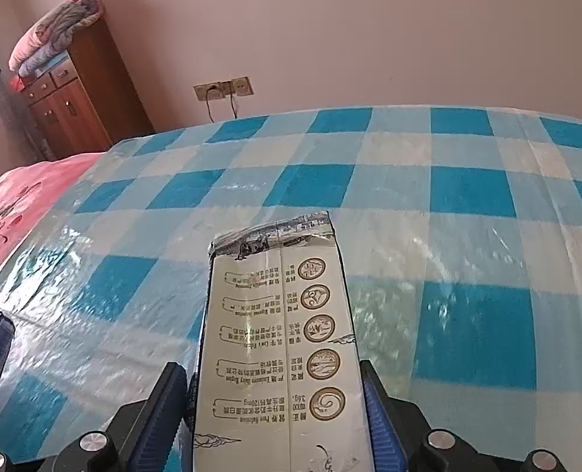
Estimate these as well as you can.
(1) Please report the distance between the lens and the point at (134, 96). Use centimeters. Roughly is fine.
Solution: Around 193 centimeters
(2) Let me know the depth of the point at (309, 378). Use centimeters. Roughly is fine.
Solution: Around 10 centimeters
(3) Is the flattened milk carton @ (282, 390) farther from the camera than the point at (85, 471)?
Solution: Yes
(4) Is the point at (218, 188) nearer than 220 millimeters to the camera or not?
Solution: No
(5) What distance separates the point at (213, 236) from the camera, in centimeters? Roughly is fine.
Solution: Around 24 centimeters
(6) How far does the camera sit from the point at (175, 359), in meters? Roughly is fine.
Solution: Around 0.17 meters
